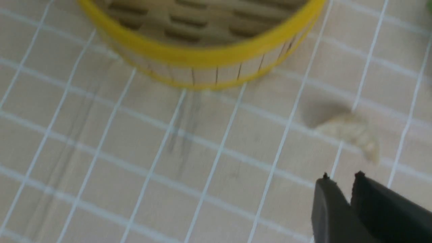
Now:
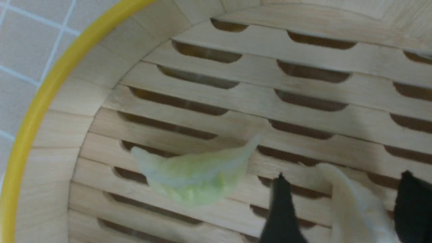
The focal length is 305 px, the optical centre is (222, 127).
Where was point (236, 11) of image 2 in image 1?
out of view
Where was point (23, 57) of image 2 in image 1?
out of view
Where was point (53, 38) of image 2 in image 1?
out of view
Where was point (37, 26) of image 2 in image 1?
out of view
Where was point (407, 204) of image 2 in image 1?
on the gripper
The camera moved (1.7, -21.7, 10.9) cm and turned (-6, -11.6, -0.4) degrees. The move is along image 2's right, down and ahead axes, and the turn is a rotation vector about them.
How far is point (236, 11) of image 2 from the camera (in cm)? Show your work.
Match in image 1: out of view, so can't triangulate
Depth by eye ≈ 15.7 cm
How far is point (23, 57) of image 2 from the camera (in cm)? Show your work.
Match in image 1: out of view, so can't triangulate
Depth by eye ≈ 19.7 cm
